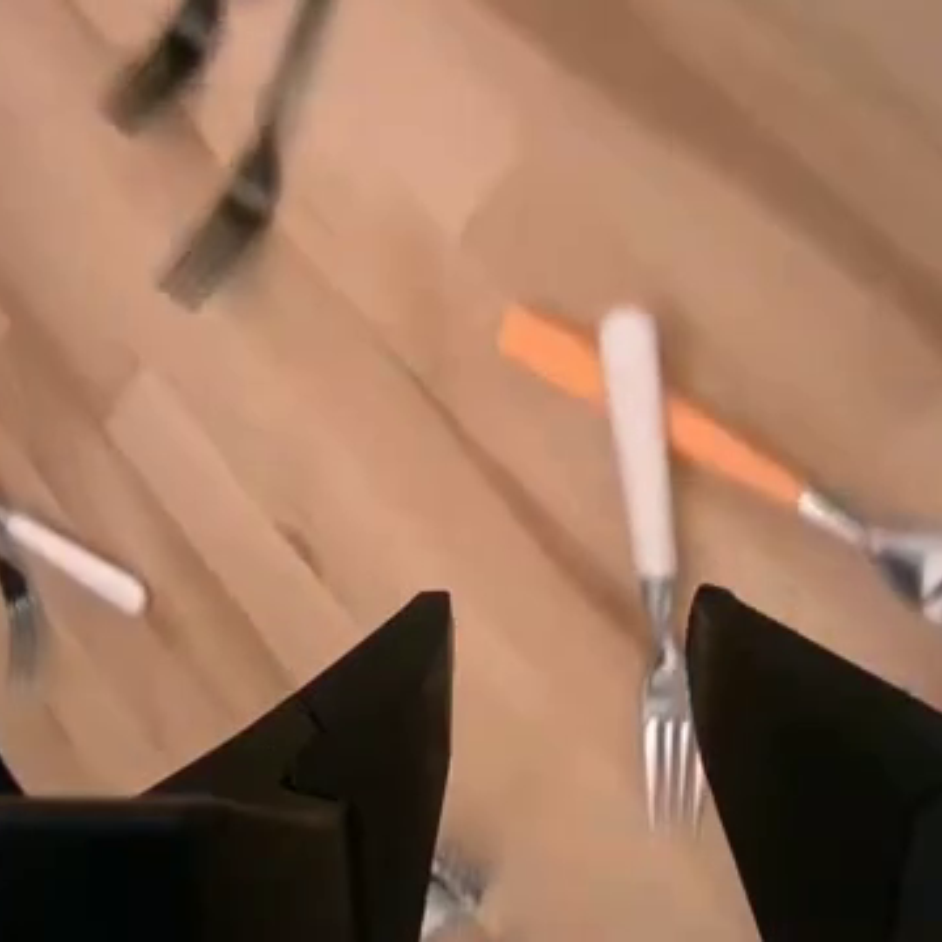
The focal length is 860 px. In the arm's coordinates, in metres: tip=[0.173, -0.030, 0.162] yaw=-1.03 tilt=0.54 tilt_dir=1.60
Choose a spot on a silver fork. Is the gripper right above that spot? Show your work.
Silver fork: pixel (629, 357)
Spot straight below the gripper: (789, 487)
Offset right in the picture ≈ -0.047 m
Offset up in the picture ≈ 0.039 m
Picture right, in the arm's axes = (cos(yaw), sin(yaw)) = (cos(-1.03), sin(-1.03)) = (0.515, -0.857)
Picture up, in the arm's axes = (-sin(yaw), cos(yaw)) = (0.857, 0.515)
Move = offset right · picture right + offset up · picture up = -0.047 · (0.515, -0.857) + 0.039 · (0.857, 0.515) = (0.009, 0.060) m
Target = tip + move = (0.173, -0.030) + (0.009, 0.060) = (0.182, 0.030) m
Distance to move = √(0.009² + 0.060²) = 0.061 m
Lined up (within 0.02 m)? 0.061 ≥ 0.02, so no
